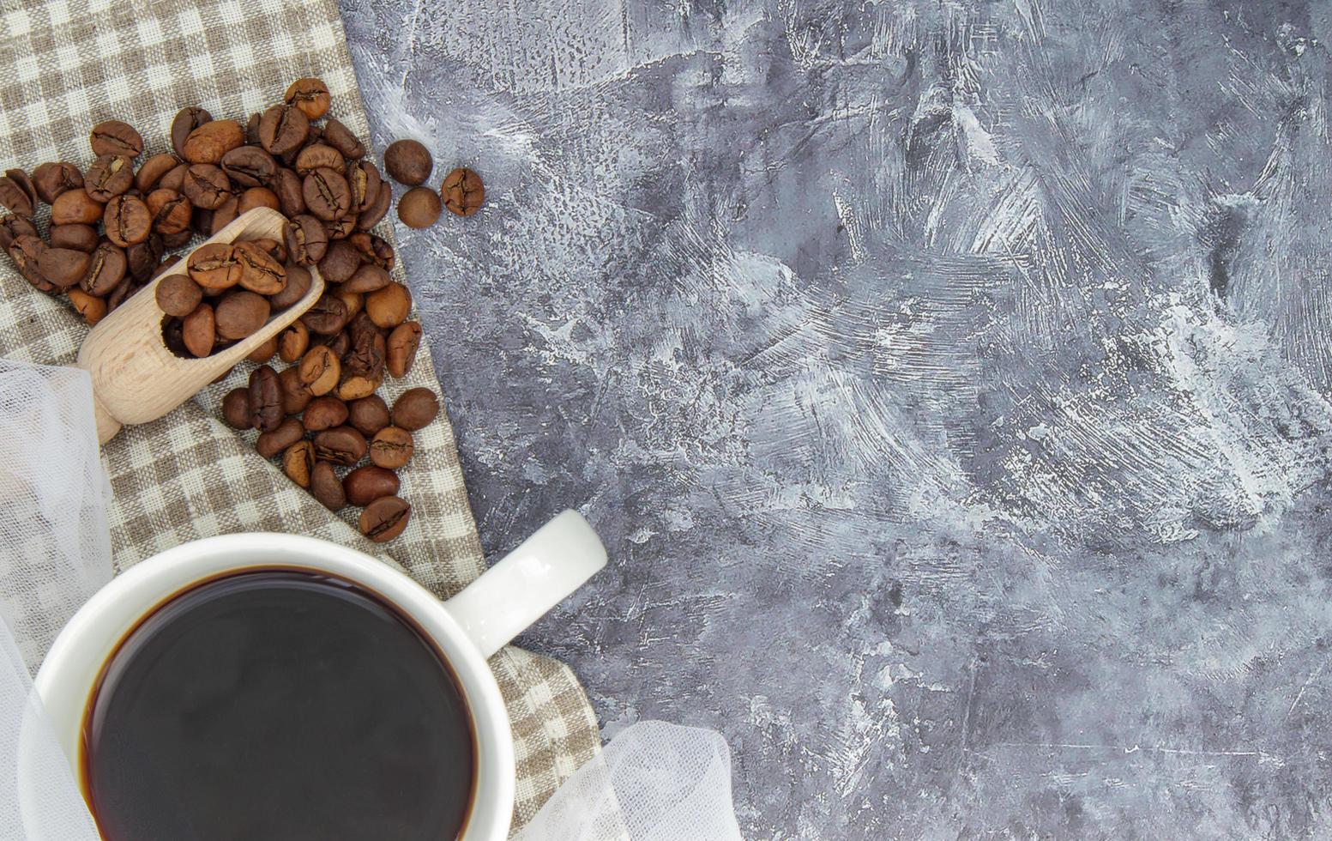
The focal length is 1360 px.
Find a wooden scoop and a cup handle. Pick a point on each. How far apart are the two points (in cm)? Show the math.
Wooden scoop: at (148, 354), depth: about 28.6 cm
Cup handle: at (527, 581), depth: about 23.6 cm
Difference across the image: about 9.4 cm
Depth difference = 28.6 - 23.6 = 5.0 cm
Distance = sqrt(difference across the image^2 + depth difference^2) = sqrt(9.4^2 + 5.0^2) = 10.6 cm
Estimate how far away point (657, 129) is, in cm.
33.2
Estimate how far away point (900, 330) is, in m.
0.335
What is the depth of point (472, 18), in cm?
33.0
